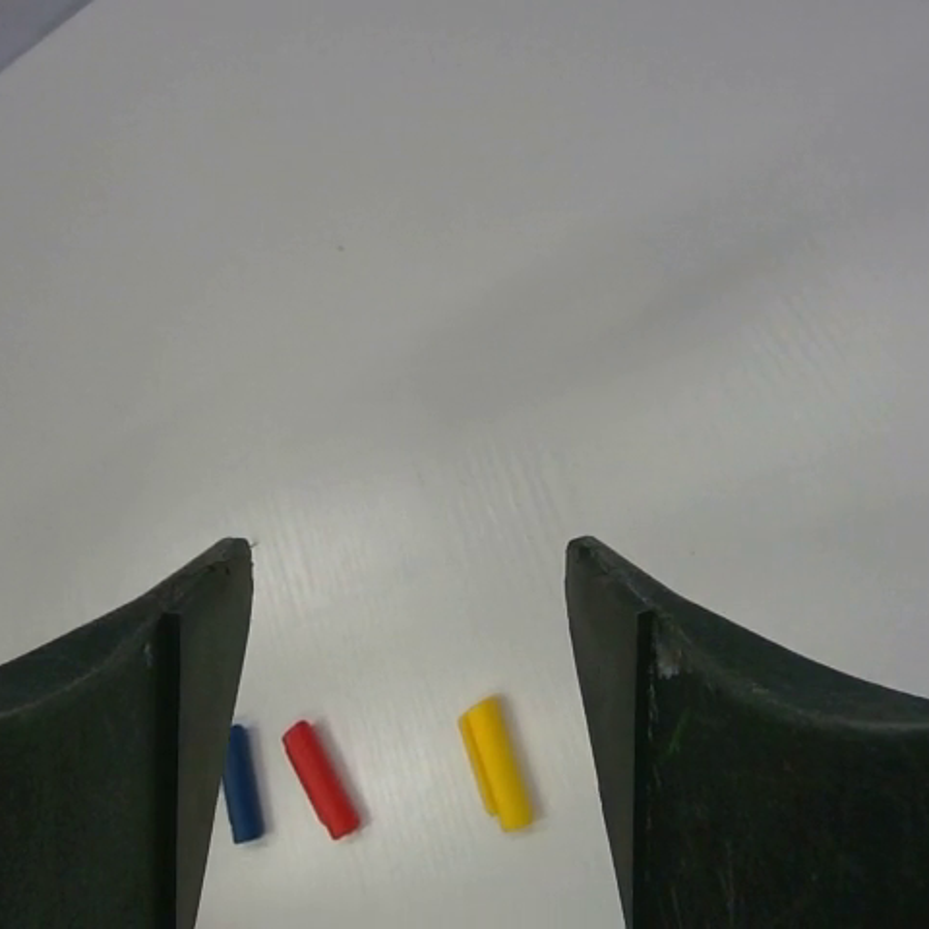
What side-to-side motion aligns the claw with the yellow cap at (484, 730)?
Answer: 25 mm to the right
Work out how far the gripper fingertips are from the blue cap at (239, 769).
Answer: about 178 mm
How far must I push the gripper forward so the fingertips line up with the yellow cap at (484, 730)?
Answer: about 10 mm
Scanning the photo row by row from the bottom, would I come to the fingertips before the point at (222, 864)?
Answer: no
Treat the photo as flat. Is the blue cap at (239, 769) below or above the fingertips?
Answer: below
